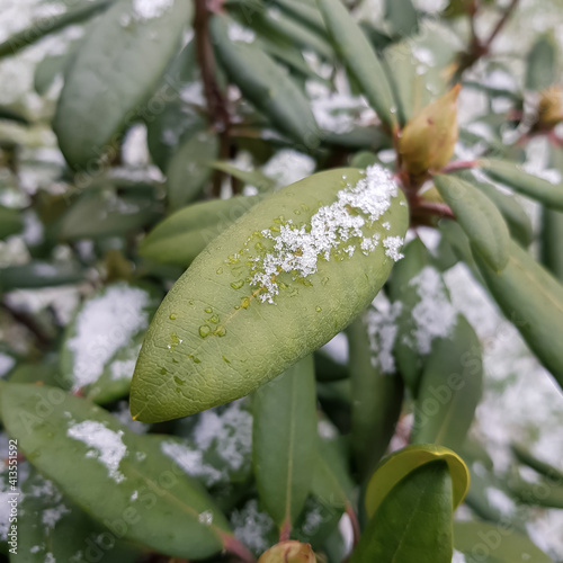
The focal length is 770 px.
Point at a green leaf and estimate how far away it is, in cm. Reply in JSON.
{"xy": [266, 296], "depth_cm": 16.7}
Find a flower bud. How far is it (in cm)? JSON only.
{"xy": [430, 135], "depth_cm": 21.4}
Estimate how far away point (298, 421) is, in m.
0.217
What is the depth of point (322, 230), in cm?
18.1
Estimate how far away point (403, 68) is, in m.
0.252
